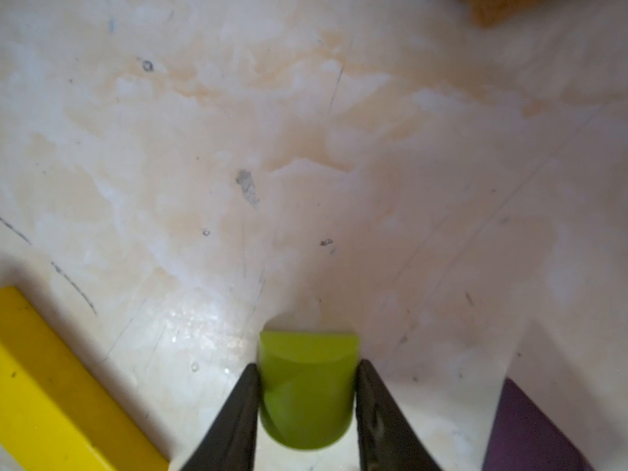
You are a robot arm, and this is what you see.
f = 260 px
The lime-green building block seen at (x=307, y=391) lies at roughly 3 inches from the camera.
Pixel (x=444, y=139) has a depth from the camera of 3 inches.
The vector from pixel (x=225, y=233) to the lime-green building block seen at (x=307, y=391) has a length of 2 inches.
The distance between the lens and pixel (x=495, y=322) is 4 inches.
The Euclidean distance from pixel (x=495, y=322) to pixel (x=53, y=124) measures 6 inches.
